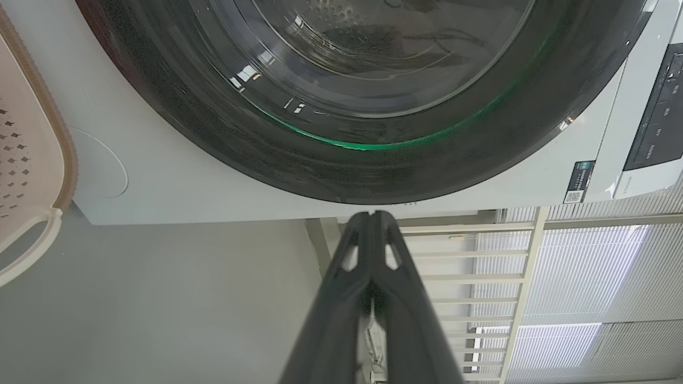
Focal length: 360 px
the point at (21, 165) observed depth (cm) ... 40
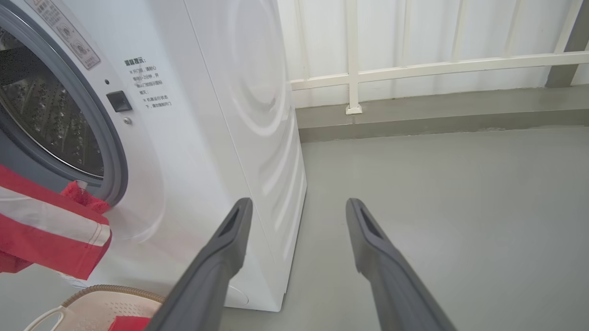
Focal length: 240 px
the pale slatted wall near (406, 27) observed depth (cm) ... 100
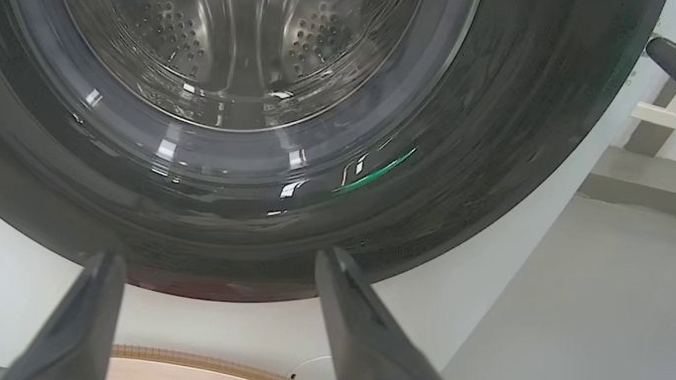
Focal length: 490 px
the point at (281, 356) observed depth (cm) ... 50
